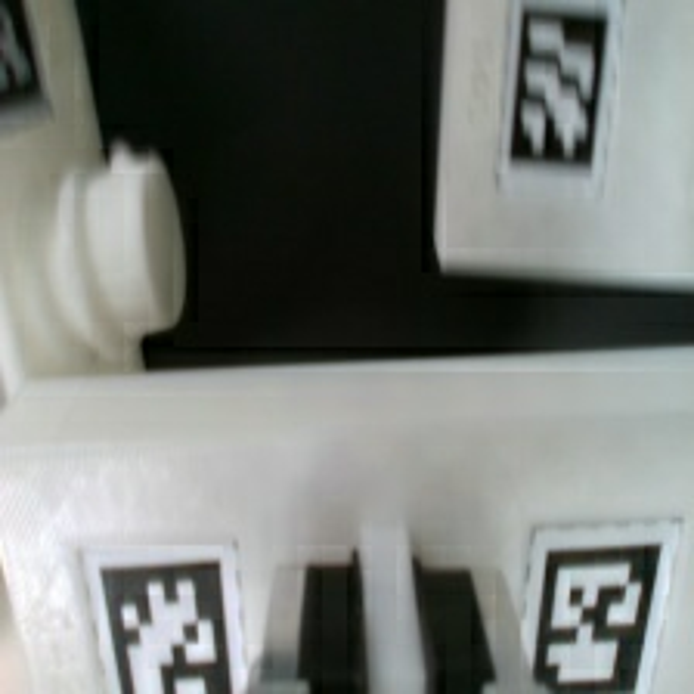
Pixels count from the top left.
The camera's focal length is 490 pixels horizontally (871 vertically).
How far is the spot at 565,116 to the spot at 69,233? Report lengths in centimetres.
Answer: Roughly 11.0 cm
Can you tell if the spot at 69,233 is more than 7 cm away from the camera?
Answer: Yes
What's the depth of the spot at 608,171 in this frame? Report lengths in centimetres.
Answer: Roughly 12.1 cm
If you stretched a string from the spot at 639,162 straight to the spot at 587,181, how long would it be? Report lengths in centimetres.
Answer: Roughly 1.3 cm
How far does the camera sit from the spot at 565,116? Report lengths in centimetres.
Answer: Roughly 11.8 cm
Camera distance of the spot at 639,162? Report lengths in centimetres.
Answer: Roughly 12.0 cm
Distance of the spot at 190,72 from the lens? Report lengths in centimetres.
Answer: Roughly 12.7 cm
